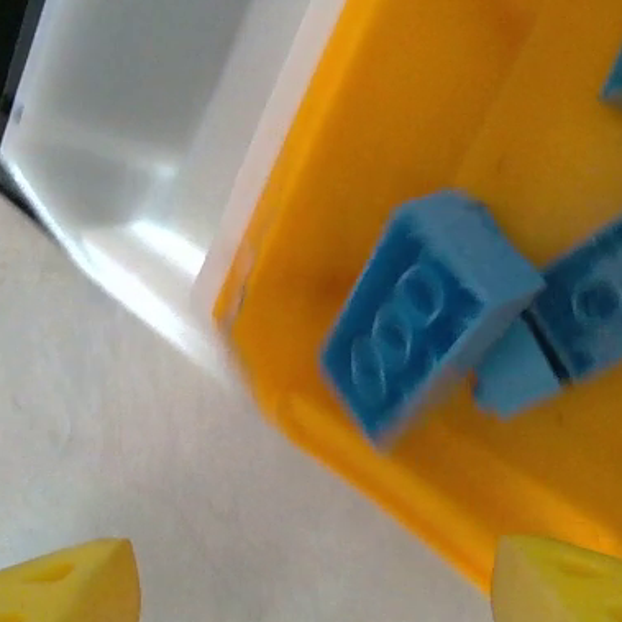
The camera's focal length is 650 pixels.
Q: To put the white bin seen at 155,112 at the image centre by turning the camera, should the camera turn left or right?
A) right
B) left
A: B
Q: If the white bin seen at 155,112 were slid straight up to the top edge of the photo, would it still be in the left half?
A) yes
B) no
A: A
